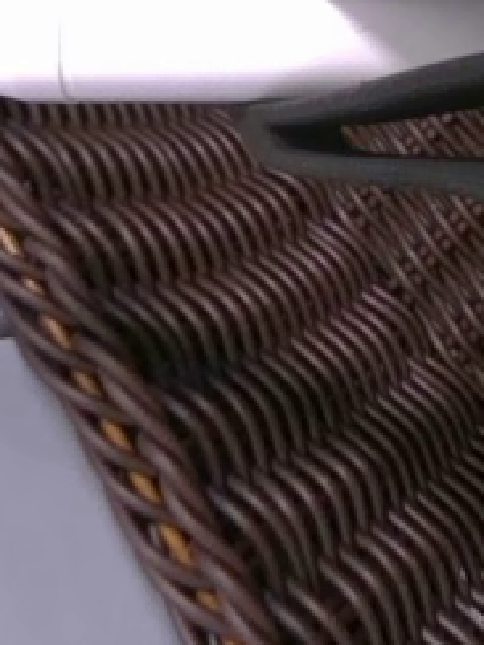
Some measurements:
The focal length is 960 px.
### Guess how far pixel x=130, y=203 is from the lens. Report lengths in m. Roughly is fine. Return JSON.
{"estimate_m": 0.21}

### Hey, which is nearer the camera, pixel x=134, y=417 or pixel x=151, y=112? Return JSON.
{"estimate": "pixel x=134, y=417"}

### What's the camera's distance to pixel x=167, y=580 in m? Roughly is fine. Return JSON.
{"estimate_m": 0.18}

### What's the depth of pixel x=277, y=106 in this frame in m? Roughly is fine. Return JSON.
{"estimate_m": 0.16}

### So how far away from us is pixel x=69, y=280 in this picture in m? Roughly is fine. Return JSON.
{"estimate_m": 0.19}

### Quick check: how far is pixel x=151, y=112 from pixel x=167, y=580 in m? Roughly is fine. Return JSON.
{"estimate_m": 0.11}

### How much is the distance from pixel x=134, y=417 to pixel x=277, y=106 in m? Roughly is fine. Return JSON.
{"estimate_m": 0.06}

